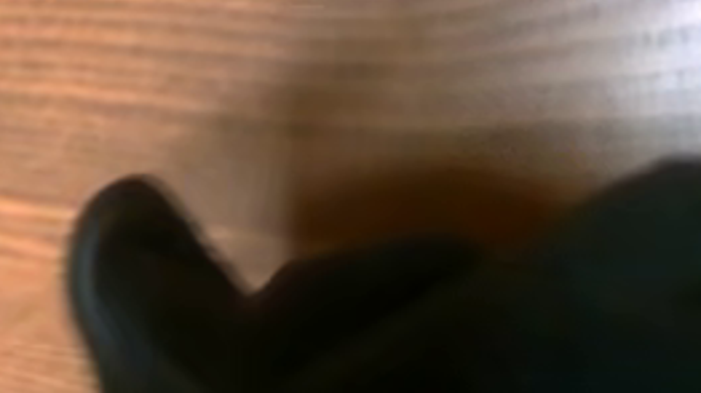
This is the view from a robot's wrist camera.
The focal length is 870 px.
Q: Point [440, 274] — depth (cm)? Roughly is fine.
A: Depth: 28 cm.
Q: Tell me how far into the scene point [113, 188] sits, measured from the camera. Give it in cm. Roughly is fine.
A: Estimated at 31 cm.
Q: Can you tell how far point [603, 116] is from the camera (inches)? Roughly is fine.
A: About 11 in from the camera.
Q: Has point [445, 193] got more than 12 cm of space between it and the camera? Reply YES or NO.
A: YES
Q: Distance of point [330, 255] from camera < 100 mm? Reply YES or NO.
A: NO
